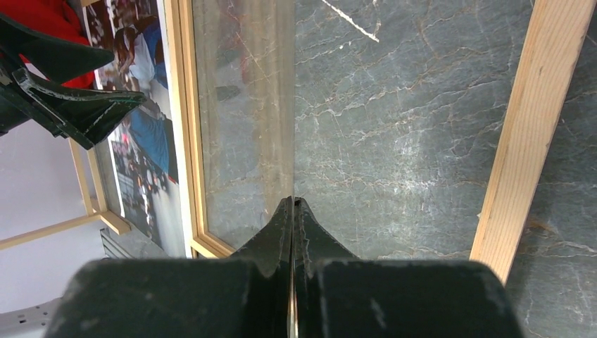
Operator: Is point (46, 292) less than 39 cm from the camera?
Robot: nope
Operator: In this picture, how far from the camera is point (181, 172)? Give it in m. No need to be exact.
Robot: about 0.38 m
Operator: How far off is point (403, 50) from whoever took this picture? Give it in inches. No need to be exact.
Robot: about 7 in
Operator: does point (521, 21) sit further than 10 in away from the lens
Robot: nope
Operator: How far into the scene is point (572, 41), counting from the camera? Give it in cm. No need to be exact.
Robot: about 13 cm
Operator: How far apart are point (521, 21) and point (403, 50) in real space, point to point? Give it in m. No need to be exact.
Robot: about 0.06 m
